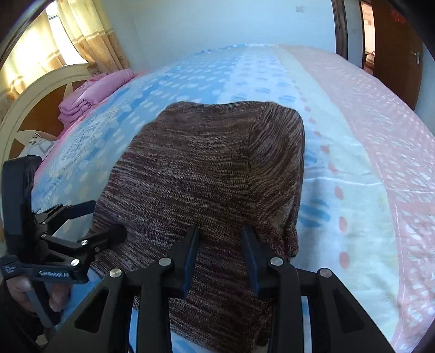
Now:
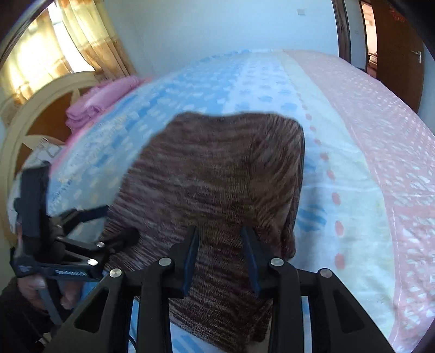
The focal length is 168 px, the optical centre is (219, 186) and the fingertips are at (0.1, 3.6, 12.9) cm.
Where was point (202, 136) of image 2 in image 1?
[197, 125]
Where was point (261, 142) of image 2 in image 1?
[260, 132]
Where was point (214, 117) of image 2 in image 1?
[209, 106]
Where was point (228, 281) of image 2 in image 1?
[230, 281]
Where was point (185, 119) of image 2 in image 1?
[178, 108]
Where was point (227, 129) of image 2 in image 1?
[224, 119]
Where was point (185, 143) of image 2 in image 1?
[178, 133]
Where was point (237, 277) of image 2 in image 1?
[239, 277]
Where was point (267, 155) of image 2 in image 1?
[266, 146]
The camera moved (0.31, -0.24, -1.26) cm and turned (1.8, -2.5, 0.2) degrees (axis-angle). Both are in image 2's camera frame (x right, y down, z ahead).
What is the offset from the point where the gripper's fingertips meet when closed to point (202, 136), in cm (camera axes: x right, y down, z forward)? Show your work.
In image 1: (197, 125)
Lens distortion: small
Corrected for the turn = (197, 125) rotated by (-1.8, 2.5, -0.2) degrees = (204, 131)
Parallax in y = 131 − 136 = -5 px, too small to triangulate
Depth ≈ 21.3 cm
Right of the camera ≈ -2.2 cm
Down from the camera ≈ -6.7 cm
Offset = (right, down, depth) − fingertips = (-2.2, -6.7, 21.3) − (0.1, 3.6, 12.9) = (-2.3, -10.3, 8.4) cm
Between the fingers? no
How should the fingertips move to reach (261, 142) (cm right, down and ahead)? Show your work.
In image 1: (260, 132)
Lens distortion: small
Corrected for the turn = (260, 132) rotated by (-1.8, 2.5, -0.2) degrees = (267, 137)
Parallax in x = 267 − 261 = 6 px, too small to triangulate
Depth ≈ 17.2 cm
Right of the camera ≈ 4.5 cm
Down from the camera ≈ -4.8 cm
Offset = (right, down, depth) − fingertips = (4.5, -4.8, 17.2) − (0.1, 3.6, 12.9) = (4.4, -8.4, 4.3) cm
Between the fingers? no
